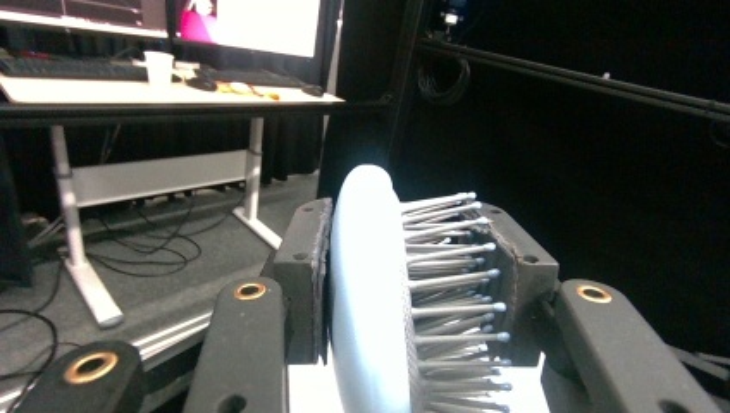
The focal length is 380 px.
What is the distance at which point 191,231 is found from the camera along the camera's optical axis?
1739 mm

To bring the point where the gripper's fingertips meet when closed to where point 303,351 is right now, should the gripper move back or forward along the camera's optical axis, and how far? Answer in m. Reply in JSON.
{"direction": "back", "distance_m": 0.035}

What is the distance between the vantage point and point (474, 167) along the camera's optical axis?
138.9 centimetres

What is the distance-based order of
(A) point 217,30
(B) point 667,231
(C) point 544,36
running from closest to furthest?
(B) point 667,231 < (C) point 544,36 < (A) point 217,30

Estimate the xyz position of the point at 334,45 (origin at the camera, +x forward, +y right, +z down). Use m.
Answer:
(1.782, -0.145, -0.770)

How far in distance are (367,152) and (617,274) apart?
97.7cm

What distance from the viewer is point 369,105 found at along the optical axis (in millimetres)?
1401

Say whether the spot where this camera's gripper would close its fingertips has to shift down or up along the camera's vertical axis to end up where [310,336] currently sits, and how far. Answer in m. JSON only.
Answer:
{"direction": "down", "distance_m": 0.020}

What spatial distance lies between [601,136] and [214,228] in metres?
1.624

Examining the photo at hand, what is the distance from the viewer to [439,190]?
1499 mm

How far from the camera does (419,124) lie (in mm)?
1512

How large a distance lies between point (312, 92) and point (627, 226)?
1142 mm

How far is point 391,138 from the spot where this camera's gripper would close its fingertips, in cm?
141.9

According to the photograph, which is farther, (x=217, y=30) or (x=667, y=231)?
(x=217, y=30)

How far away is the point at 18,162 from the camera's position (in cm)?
137.8

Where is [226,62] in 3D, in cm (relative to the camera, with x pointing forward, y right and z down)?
(156.4, -58.3, -60.5)

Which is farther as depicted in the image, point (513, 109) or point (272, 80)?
point (272, 80)

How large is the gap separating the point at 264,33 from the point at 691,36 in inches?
54.54

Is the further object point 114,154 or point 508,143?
point 114,154

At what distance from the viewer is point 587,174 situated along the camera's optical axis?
1156 millimetres

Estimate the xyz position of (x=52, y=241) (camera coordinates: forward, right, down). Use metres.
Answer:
(1.511, -1.275, 0.144)

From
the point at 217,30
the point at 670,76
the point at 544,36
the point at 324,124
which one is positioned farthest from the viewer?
the point at 324,124

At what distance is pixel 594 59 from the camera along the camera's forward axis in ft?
3.518

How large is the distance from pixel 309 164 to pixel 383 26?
1.290 m

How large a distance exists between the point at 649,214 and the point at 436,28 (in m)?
0.930

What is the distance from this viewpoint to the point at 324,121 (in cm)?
240.9

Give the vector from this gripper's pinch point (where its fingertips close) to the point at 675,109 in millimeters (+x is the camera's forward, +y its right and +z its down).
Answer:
(834, 784, -256)
